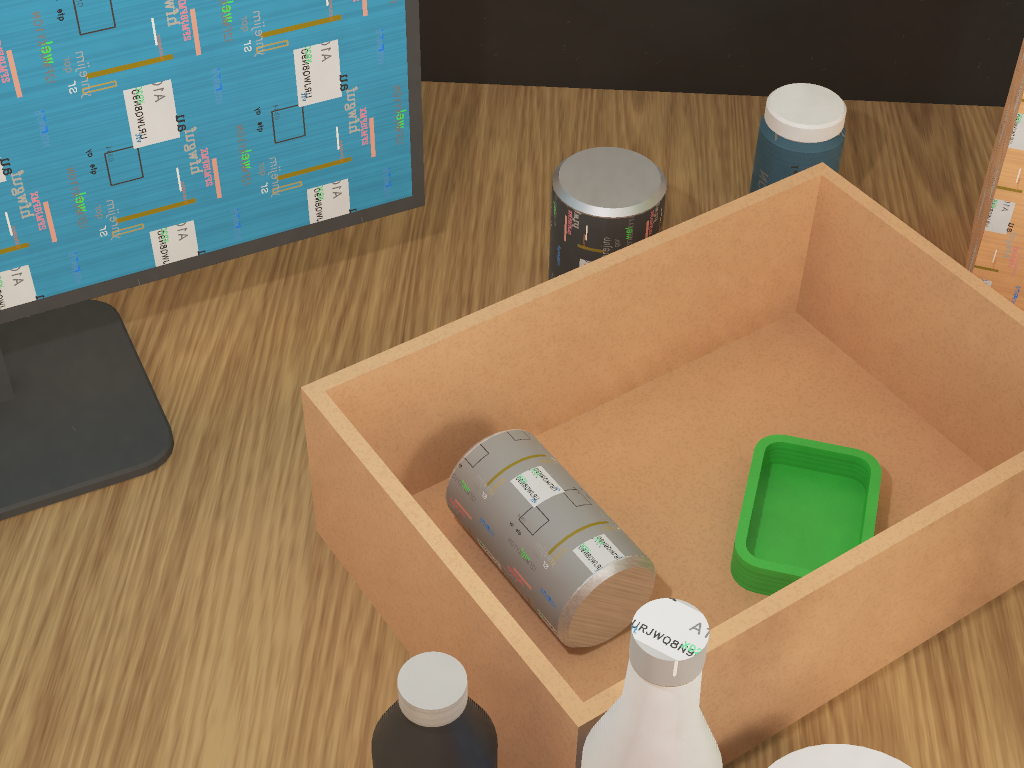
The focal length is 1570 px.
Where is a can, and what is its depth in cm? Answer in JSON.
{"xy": [550, 538], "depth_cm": 85.4}
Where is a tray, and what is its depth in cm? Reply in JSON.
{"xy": [802, 510], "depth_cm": 95.0}
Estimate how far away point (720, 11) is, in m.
1.226
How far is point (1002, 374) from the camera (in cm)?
93.2
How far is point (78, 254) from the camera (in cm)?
94.1
